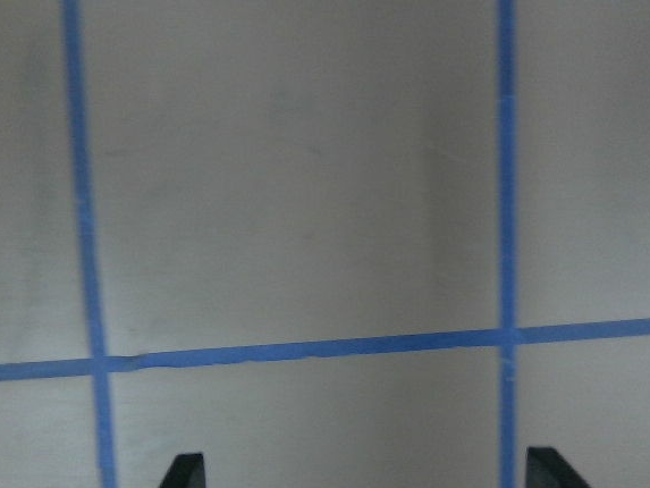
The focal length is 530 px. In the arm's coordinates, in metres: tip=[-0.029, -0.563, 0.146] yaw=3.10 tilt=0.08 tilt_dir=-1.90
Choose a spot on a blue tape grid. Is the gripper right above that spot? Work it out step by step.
Blue tape grid: at (508, 337)
Going straight down, the gripper lands at: (339, 360)
Gap right in the image ≈ 0.101 m
Gap up in the image ≈ 0.011 m
Image right, in the arm's axes = (cos(yaw), sin(yaw)) = (cos(3.10), sin(3.10)) = (-0.999, 0.042)
Image up, in the arm's axes = (-sin(yaw), cos(yaw)) = (-0.042, -0.999)
Move = gap right · image right + gap up · image up = 0.101 · (-0.999, 0.042) + 0.011 · (-0.042, -0.999) = (-0.101, -0.007) m
Goal = tip + move = (-0.029, -0.563) + (-0.101, -0.007) = (-0.130, -0.570) m
Length of the move = √((-0.101)² + (-0.007)²) = 0.101 m
Lined up (within 0.02 m)? 0.101 ≥ 0.02, so no
